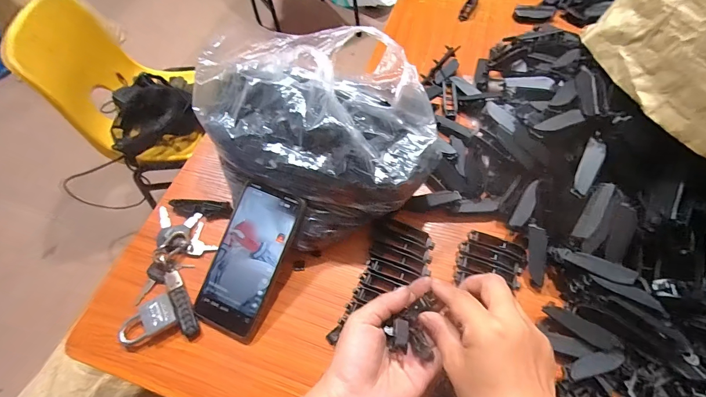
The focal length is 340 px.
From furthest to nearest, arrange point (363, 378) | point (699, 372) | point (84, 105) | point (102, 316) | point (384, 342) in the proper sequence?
point (84, 105), point (102, 316), point (699, 372), point (384, 342), point (363, 378)

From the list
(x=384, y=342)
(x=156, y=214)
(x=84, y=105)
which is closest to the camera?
(x=384, y=342)

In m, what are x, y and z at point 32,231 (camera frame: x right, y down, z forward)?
(-1.029, 0.105, 1.101)

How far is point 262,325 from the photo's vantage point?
0.390m

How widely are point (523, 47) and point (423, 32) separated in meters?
0.182

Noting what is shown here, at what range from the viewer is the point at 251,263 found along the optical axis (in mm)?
387

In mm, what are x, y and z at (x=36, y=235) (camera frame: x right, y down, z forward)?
(-1020, 119, 1104)

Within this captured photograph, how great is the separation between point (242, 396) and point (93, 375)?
0.424 metres

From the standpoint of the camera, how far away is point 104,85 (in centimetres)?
91.3

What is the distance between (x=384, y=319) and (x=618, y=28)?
378 millimetres

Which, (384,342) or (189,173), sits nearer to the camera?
(384,342)

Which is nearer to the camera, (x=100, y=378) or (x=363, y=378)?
(x=363, y=378)

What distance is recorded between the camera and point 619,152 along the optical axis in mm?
384

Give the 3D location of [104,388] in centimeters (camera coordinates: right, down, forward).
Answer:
(-43.6, 33.4, 60.2)

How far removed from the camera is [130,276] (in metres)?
0.416

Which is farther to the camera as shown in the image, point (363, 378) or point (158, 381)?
point (158, 381)

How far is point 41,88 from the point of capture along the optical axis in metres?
0.724

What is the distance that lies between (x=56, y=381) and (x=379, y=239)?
2.135 feet

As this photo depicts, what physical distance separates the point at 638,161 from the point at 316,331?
40.1 cm

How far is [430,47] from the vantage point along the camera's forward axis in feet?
2.025

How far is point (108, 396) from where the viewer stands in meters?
0.605

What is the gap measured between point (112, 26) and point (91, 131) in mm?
1203

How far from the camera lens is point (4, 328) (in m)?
1.111
